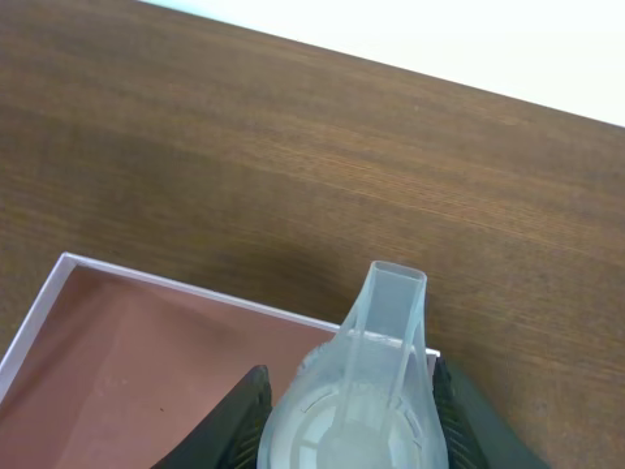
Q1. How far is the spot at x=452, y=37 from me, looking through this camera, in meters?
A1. 0.353 m.

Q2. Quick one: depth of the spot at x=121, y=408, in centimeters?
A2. 27.0 cm.

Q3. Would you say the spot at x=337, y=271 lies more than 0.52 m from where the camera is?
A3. No.

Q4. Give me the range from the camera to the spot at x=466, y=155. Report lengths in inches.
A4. 14.3 in.

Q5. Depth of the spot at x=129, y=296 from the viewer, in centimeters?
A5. 28.8 cm.

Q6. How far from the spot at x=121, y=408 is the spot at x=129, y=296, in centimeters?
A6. 7.0 cm.

